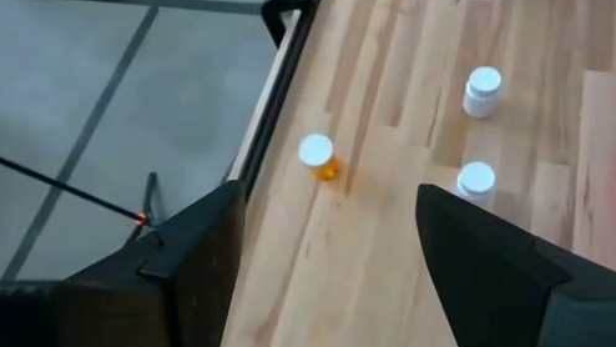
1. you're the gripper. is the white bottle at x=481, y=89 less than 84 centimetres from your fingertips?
Yep
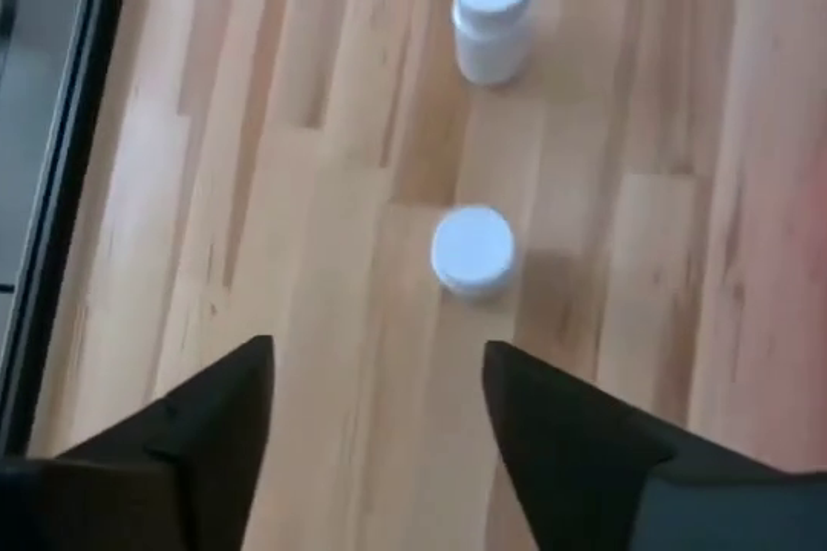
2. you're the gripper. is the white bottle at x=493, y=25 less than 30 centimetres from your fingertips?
Yep
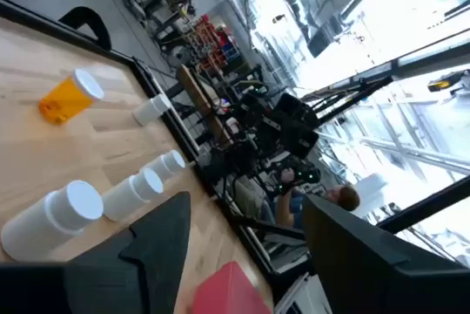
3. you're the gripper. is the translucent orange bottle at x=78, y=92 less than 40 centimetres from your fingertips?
Yep
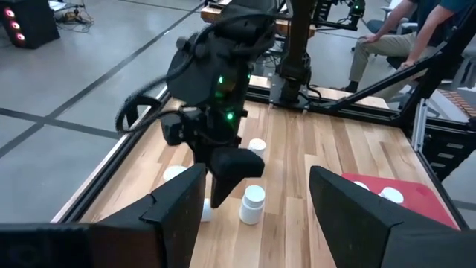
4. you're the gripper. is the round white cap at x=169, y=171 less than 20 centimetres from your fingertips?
Nope
